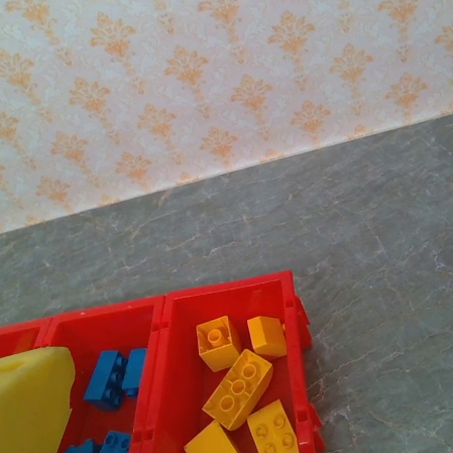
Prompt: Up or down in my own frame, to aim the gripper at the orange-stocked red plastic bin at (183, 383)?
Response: Down.

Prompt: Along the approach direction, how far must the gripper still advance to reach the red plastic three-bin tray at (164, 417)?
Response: 5.3 inches.

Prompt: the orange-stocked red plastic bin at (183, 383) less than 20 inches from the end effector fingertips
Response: Yes.

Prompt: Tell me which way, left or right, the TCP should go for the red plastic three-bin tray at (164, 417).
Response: Left.

